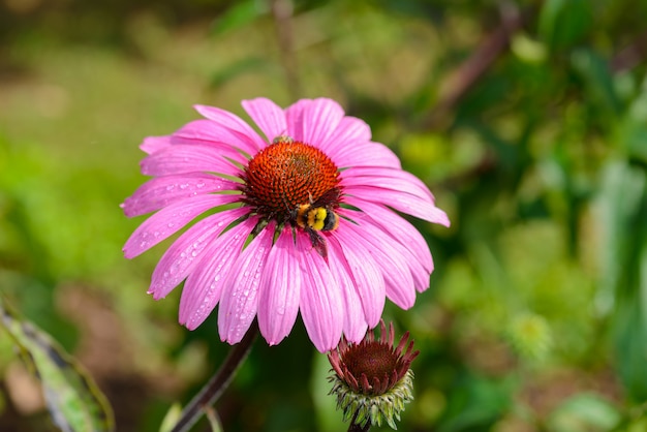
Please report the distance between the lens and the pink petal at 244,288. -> 36.5 centimeters
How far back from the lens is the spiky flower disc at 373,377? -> 35.7 centimeters
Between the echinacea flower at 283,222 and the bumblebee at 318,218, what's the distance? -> 2.1 centimeters
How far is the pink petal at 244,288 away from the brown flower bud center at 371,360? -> 4.4 centimeters
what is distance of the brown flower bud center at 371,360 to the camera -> 36.1 centimeters
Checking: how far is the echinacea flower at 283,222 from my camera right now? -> 40.4 centimeters
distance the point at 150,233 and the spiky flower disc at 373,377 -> 8.5 centimeters
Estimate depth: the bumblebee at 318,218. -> 38.7 centimeters
